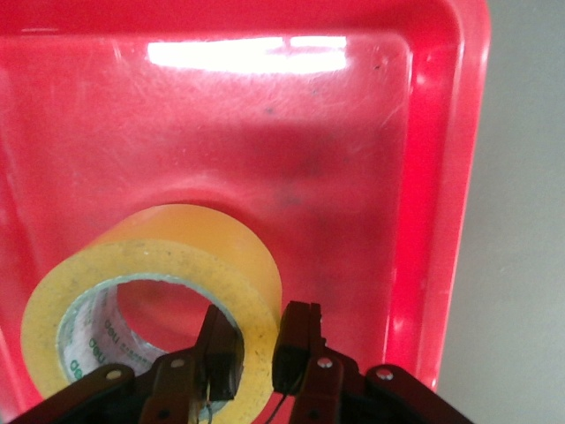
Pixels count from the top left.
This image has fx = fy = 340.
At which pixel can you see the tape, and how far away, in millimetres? column 154, row 291, 211 millimetres
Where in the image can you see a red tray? column 371, row 149
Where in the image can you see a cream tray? I can't answer that: there isn't a cream tray in the photo.
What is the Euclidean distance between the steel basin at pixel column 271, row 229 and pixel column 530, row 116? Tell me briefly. I can't find the steel basin in this picture.
